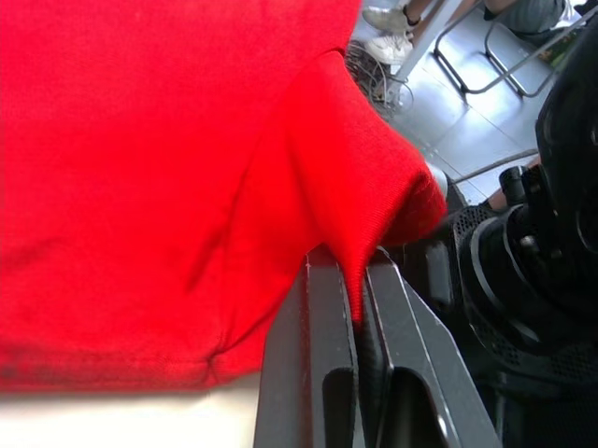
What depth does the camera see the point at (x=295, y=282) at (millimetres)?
71 mm
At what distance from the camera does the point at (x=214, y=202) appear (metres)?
0.13 m
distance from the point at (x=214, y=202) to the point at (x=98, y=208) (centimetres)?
4 cm
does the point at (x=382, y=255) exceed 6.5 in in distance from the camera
no
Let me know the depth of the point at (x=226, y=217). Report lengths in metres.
0.13 m
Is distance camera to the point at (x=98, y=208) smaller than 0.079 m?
no
